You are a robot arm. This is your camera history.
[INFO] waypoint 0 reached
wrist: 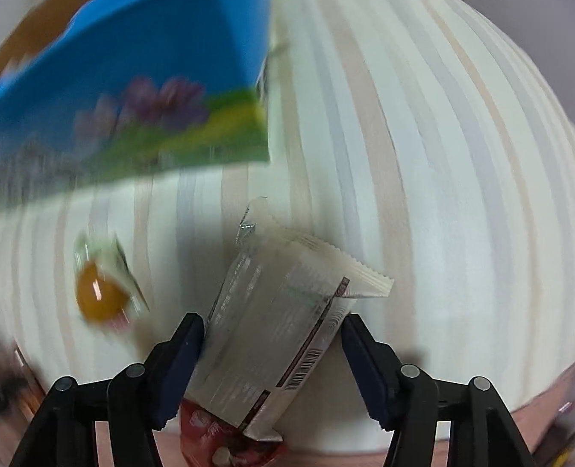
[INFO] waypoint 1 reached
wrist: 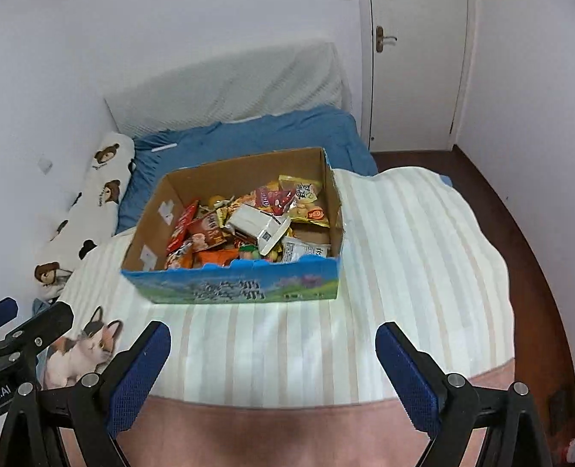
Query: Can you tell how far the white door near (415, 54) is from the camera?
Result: ~146.0 centimetres
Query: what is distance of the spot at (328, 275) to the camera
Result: ~36.8 centimetres
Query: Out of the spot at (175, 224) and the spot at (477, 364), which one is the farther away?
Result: the spot at (175, 224)
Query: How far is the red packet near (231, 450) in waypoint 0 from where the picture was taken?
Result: ~11.1 centimetres
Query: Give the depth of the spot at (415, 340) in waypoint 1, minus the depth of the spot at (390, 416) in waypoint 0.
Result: 28.3 centimetres
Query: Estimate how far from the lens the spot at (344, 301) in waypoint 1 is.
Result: ~41.2 centimetres
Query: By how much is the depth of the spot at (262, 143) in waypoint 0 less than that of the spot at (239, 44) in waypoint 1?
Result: 129.4 centimetres
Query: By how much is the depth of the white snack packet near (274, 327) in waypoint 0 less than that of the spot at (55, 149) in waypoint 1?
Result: 88.9 centimetres
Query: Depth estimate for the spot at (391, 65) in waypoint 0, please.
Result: ~15.1 centimetres
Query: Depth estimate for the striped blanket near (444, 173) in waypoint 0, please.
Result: ~13.2 centimetres
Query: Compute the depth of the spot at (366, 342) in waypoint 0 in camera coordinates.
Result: ~10.1 centimetres
